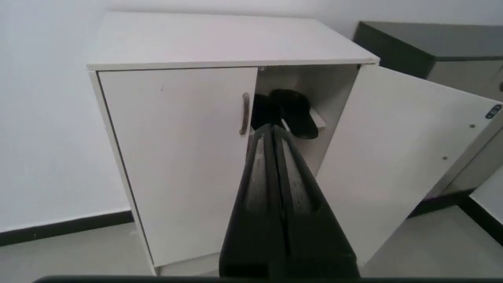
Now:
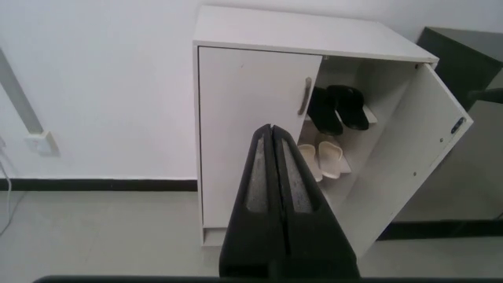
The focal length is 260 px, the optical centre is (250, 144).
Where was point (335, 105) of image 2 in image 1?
[281, 114]
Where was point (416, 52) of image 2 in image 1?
[356, 53]
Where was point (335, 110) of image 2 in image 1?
[282, 118]
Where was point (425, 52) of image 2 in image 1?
[365, 51]
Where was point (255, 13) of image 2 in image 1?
[177, 19]
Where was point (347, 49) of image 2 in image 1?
[285, 56]
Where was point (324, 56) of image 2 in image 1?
[260, 68]
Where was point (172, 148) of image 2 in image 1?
[107, 178]
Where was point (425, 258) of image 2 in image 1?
[385, 245]
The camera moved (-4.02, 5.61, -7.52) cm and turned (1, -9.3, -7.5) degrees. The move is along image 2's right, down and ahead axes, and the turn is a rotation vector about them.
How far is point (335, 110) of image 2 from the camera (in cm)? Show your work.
Match in image 1: (282, 118)
Lens distortion: small
Corrected for the turn = (282, 118) rotated by (-1, 9.3, 7.5) degrees = (329, 129)
Parallax in y = 129 - 110 = 19 px
Pixels from centre = 129 - 144 = -15 px
Depth = (focal length * move down - pixels from centre * move ahead) / parallax = (260 * 5.61 - (-15) * (-7.52)) / 19 = (1458.6 - 112.8) / 19 = 1345.8 / 19 = 70.8 cm
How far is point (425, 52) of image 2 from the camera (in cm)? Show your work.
Match in image 1: (365, 51)
Lens distortion: small
Corrected for the turn = (365, 51) rotated by (-1, 9.3, 7.5) degrees = (431, 68)
Parallax in y = 68 - 52 = 16 px
Pixels from centre = 68 - 144 = -76 px
Depth = (focal length * move down - pixels from centre * move ahead) / parallax = (260 * 5.61 - (-76) * (-7.52)) / 16 = (1458.6 - 571.52) / 16 = 887.08 / 16 = 55.4 cm
